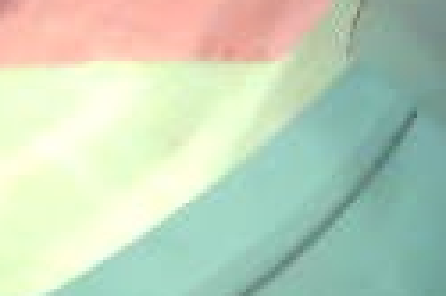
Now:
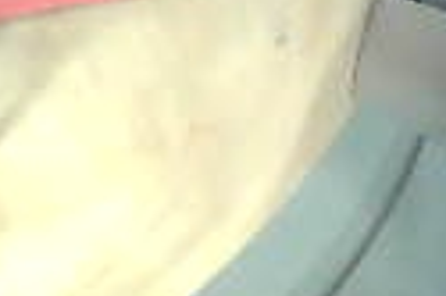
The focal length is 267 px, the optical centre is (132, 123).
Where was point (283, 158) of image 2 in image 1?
[256, 94]
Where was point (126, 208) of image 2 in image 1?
[28, 103]
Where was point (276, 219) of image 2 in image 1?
[244, 174]
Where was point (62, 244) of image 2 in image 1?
out of view
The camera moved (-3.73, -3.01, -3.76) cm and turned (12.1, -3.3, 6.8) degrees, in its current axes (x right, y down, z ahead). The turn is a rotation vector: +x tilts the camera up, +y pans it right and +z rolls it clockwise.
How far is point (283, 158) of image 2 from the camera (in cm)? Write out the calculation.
Match in image 1: (256, 94)
Lens distortion: too large to triangulate
Depth ≈ 26.0 cm
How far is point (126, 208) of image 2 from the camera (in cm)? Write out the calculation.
Match in image 1: (28, 103)
Lens distortion: small
Corrected for the turn = (28, 103) rotated by (-12.1, 3.3, -6.8) degrees = (46, 171)
Parallax in x = 46 - 126 = -80 px
Pixels from centre = 46 - 132 = -86 px
Depth = (focal length * move right - pixels from centre * move ahead) / parallax = (267 * (-3.73) - (-86) * (-3.76)) / (-80) = (-995.91 - 323.36) / (-80) = -1319.27 / (-80) = 16.5 cm
